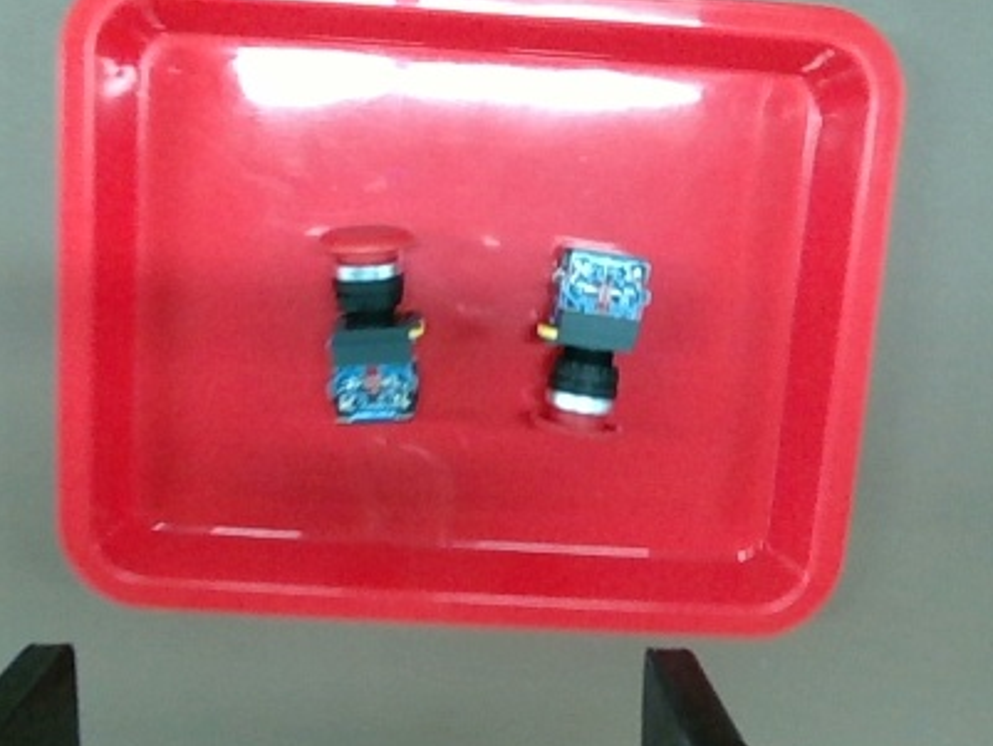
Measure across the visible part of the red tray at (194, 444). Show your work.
True span ≈ 32.8 cm
Edges: (59, 277), (872, 333)
Span in pixels = sqrt((872 - 59)^2 + (333 - 277)^2) = 815 px
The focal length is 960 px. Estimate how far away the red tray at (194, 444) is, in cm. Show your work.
Depth = focal length * true span / span in pixels = 960 * 32.8 / 815 = 38.6 cm
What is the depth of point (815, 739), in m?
0.447
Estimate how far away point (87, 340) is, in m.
0.382
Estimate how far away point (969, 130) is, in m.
0.405
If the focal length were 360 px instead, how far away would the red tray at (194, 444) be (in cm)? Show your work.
Depth = focal length * true span / span in pixels = 360 * 32.8 / 815 = 14.5 cm
